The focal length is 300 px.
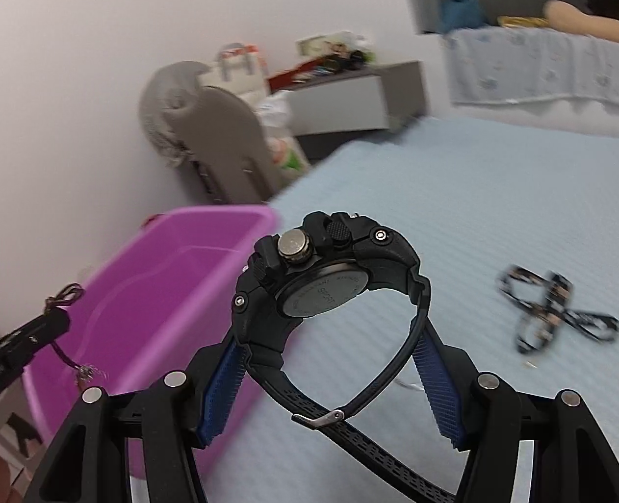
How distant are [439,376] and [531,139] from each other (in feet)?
3.329

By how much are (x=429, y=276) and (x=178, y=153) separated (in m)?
1.184

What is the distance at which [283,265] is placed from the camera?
0.291ft

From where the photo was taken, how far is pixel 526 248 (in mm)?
406

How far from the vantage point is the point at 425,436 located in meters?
0.251

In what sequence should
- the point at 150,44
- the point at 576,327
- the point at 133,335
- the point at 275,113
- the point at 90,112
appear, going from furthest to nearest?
the point at 150,44
the point at 90,112
the point at 275,113
the point at 133,335
the point at 576,327

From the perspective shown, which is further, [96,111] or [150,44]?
[150,44]

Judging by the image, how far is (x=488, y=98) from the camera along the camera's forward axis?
36.73 inches

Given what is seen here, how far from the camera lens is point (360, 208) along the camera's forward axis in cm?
65.4

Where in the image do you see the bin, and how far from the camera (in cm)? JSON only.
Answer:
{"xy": [168, 289], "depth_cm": 45.9}

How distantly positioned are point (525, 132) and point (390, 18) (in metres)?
0.723

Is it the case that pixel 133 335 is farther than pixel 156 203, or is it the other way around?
pixel 156 203

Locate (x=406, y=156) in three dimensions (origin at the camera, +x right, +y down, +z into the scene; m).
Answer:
(0.287, -0.284, 0.832)

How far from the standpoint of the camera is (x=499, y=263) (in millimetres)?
405

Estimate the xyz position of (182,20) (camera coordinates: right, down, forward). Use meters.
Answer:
(-0.697, -1.200, 1.128)

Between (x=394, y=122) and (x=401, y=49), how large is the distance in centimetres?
48.4

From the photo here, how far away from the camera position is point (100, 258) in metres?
1.123

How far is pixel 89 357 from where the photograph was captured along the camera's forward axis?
0.334m
